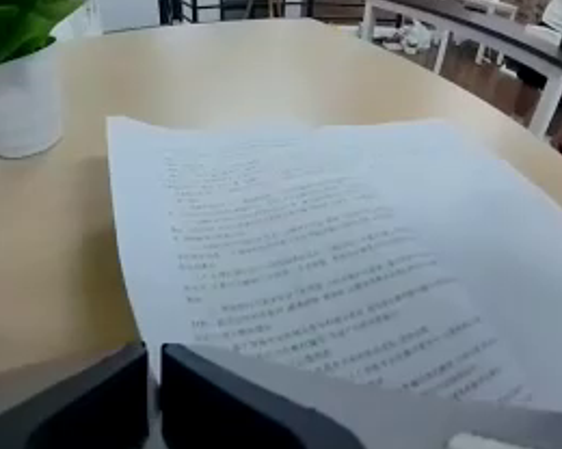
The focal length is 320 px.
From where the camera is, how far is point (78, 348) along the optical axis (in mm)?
135

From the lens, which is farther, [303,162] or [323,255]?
[303,162]

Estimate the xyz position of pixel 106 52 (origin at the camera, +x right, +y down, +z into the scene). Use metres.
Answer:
(-0.295, -0.317, 0.480)

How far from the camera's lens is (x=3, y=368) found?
115 mm

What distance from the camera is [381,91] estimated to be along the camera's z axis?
0.428 m

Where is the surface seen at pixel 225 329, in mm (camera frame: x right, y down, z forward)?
(-23, 49, 150)

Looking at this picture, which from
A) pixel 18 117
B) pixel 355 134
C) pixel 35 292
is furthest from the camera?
pixel 355 134

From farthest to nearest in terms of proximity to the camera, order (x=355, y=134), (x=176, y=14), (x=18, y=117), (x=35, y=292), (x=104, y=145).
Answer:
(x=176, y=14) → (x=355, y=134) → (x=104, y=145) → (x=18, y=117) → (x=35, y=292)

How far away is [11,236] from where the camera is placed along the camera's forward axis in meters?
0.169

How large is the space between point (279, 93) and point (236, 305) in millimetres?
297

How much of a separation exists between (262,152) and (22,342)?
0.701 ft

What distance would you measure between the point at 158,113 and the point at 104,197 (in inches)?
5.66

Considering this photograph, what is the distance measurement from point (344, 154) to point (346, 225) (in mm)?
86

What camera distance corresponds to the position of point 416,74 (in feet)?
1.686

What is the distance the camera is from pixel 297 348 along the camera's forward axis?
15.8cm

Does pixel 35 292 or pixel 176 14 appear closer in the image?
pixel 35 292

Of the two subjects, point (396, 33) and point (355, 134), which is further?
point (396, 33)

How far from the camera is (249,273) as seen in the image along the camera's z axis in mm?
169

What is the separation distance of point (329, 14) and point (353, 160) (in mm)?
5066

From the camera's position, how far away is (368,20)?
1762mm

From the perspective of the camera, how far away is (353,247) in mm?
203

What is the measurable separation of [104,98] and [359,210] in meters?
0.315

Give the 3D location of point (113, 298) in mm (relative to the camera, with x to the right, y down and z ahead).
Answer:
(-87, 43, 159)
